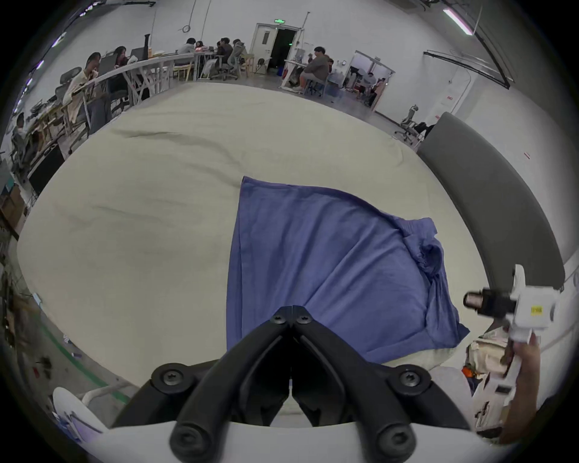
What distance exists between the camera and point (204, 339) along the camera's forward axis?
172 millimetres

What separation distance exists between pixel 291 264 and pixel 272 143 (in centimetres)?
35.9

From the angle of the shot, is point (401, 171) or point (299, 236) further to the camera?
point (401, 171)

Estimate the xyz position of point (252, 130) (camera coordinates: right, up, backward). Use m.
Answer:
(-0.117, 0.317, -0.468)

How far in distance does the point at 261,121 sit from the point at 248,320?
60.2 cm

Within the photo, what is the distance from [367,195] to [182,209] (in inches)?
17.24

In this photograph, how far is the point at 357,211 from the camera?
369 mm

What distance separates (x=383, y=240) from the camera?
0.339 meters

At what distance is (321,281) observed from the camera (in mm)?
255

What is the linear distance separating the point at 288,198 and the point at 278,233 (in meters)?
0.086

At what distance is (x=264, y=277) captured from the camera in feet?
0.777

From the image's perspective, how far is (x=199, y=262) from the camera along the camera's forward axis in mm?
224

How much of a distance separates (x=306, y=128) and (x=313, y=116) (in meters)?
0.209

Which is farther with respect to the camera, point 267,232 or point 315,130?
point 315,130

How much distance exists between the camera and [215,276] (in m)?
0.221

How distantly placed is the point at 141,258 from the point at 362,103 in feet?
26.544

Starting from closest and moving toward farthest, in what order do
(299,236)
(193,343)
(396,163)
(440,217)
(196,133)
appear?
(193,343)
(299,236)
(196,133)
(440,217)
(396,163)

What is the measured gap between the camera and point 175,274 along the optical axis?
0.667 ft

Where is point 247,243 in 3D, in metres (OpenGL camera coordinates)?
(-0.066, -0.018, -0.259)

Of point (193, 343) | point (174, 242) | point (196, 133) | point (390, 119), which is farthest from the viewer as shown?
point (390, 119)

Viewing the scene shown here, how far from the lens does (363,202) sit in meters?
0.386

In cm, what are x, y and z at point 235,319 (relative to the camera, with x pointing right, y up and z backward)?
(-7.1, -11.4, -19.8)
